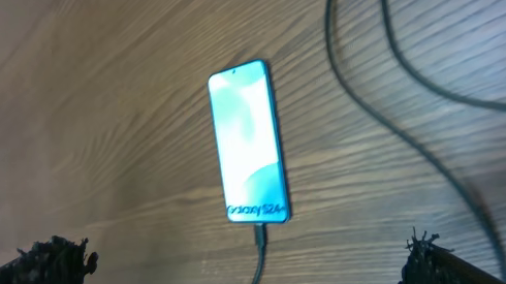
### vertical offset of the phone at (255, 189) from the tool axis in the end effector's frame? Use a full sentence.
In the gripper's own frame, the vertical correction needed to align with the phone at (255, 189) is 11.6 cm down.

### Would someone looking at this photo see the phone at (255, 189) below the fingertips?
No.

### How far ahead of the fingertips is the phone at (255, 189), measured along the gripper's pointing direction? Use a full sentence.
Measured along the approach axis, the fingertips are short of the phone at (255, 189) by 20.9 cm.

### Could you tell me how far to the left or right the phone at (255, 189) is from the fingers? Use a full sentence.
With respect to the gripper tips, the lateral displacement of the phone at (255, 189) is 0.7 cm right.

